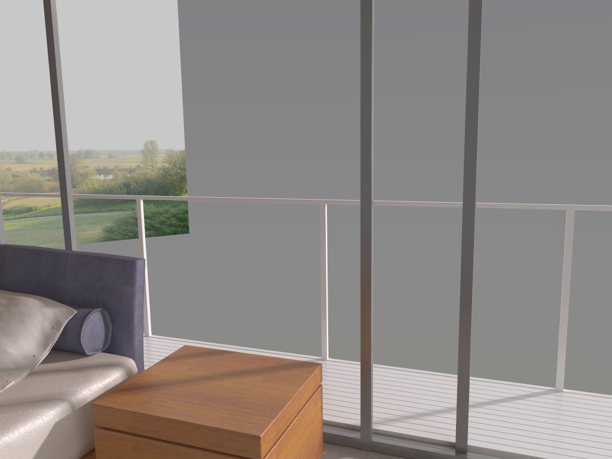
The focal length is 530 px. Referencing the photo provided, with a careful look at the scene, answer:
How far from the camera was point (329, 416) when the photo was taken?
264 centimetres

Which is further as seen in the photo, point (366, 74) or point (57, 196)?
point (57, 196)

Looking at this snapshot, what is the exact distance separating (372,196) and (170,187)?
21.3 m

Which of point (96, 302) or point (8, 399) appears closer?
point (8, 399)

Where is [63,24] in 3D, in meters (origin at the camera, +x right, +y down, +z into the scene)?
(-9.08, -7.65, 19.81)

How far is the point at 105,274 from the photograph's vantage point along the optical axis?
2298mm

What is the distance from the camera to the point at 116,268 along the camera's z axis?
7.48 ft

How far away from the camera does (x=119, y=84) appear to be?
21.1 metres

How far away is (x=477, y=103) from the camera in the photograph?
2.10 meters

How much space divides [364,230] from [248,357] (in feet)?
2.36

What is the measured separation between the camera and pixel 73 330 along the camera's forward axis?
2134 mm

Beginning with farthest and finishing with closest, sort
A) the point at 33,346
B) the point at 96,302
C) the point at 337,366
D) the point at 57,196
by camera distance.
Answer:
the point at 57,196 → the point at 337,366 → the point at 96,302 → the point at 33,346

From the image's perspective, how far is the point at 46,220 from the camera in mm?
20371

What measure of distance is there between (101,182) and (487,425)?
20.9 meters

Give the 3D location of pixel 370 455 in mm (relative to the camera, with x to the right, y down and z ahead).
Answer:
(294, 1035, 2426)

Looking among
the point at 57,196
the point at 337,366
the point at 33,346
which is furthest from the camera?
the point at 57,196

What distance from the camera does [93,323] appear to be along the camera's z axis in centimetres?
217

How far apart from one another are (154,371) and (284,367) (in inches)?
19.6

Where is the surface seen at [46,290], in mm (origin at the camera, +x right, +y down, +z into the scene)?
(-1176, 278, 2406)

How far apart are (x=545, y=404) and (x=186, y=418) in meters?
1.94

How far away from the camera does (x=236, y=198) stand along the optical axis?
336cm

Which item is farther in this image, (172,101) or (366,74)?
(172,101)

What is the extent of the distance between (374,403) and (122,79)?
69.0 ft
